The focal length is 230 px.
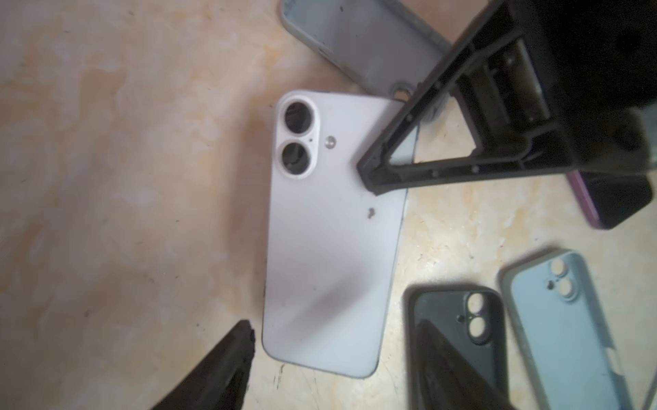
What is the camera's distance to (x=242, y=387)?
8.4 centimetres

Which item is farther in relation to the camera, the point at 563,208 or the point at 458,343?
the point at 563,208

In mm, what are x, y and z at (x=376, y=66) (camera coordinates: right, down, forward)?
(36, -107, 194)

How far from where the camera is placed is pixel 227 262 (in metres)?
0.167

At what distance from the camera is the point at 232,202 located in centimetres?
17.1

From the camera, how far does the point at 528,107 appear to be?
3.35 inches

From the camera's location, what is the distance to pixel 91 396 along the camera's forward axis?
14.9 centimetres

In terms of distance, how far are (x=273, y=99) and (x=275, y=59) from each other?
3.1 centimetres

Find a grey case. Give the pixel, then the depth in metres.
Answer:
[358,38], 0.193 metres

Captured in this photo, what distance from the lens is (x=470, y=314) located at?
0.185 m

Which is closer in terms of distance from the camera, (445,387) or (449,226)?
(445,387)

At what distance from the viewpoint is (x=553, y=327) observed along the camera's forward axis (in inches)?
7.56

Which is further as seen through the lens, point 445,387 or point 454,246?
point 454,246

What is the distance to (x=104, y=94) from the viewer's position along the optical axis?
16.5 centimetres

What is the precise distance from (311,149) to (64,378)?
0.211 m

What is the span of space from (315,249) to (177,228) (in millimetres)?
111

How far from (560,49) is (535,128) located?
0.93 inches

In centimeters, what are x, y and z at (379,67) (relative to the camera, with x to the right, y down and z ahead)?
(3.8, -10.6, 19.4)
